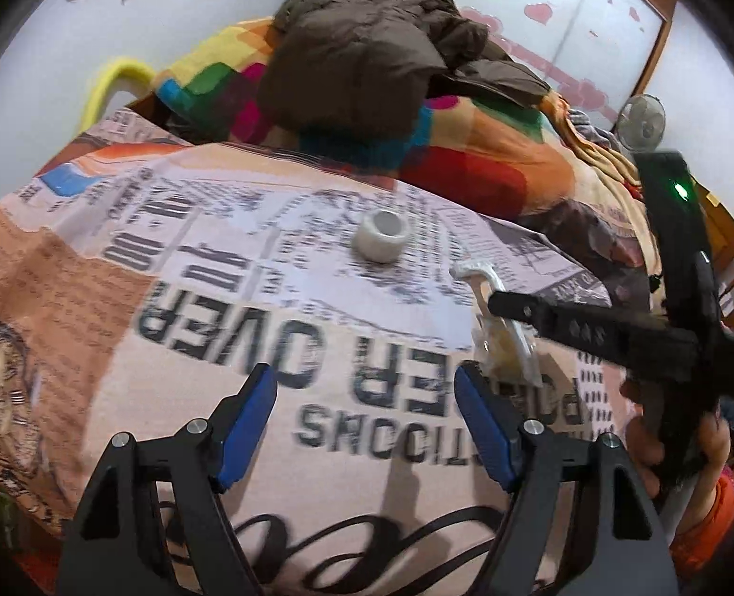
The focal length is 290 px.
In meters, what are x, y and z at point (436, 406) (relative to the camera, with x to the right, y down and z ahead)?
(0.040, 0.063, 0.158)

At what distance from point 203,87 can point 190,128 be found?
0.081m

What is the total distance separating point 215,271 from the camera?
176 millimetres

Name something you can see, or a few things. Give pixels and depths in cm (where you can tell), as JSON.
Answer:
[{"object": "crumpled clear wrapper", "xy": [507, 347]}, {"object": "small fan", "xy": [642, 122]}, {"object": "brown jacket", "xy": [365, 58], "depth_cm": 20.0}, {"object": "razor", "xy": [479, 279]}, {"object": "multicoloured blanket", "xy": [484, 149], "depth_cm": 32.7}]

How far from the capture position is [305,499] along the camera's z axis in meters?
0.114

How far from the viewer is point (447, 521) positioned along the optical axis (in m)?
0.118

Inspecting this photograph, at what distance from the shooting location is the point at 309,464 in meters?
0.125

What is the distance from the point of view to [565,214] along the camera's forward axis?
1.065ft

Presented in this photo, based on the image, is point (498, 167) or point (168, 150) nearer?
point (168, 150)

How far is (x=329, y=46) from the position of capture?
19.8 cm

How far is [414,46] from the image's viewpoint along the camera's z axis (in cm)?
19.7

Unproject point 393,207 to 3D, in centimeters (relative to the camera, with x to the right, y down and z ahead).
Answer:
(2.4, -8.1, 25.2)

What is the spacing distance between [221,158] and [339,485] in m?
0.304

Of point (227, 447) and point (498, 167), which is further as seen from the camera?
point (498, 167)

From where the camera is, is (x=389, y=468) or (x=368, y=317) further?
(x=368, y=317)

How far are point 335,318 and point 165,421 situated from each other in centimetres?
11.9

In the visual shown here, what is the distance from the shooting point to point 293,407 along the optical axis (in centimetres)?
14.0

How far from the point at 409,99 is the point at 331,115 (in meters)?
0.080
